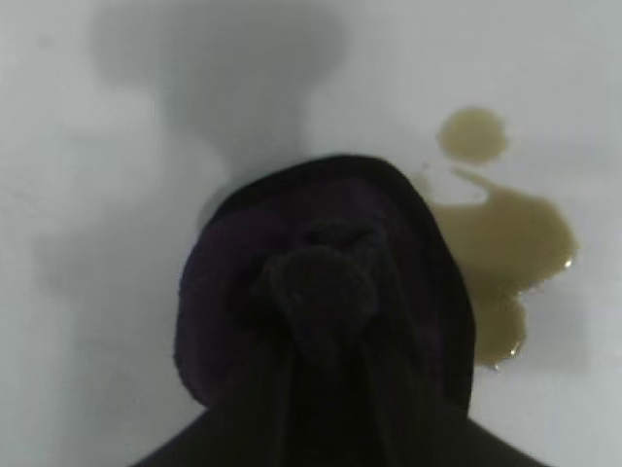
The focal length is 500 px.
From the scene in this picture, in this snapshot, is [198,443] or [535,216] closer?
[198,443]

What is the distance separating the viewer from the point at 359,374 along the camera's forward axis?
0.304ft

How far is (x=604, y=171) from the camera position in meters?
0.15

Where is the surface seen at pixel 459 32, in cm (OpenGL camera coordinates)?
(4.7, 6.2, -16.3)

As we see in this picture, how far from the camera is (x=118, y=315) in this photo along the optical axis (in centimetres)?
18.8

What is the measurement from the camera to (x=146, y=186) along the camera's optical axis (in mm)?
188

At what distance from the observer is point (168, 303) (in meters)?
0.18

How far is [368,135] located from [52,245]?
0.13 m

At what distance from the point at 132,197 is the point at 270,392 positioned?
0.13 metres

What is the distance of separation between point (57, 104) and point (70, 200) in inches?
1.53

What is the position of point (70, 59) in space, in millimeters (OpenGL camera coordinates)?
(-96, 64, -199)

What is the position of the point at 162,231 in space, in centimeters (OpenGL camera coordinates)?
(-5.6, -0.3, -18.5)

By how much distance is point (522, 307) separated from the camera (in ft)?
0.50

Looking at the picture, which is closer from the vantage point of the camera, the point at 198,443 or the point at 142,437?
the point at 198,443

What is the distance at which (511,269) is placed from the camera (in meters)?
0.15

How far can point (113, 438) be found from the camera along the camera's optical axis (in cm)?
18.6

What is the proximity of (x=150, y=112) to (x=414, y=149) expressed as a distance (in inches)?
3.92

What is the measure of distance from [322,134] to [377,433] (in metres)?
0.12

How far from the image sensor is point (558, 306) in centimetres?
15.1

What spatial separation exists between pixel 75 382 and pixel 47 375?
0.01 metres
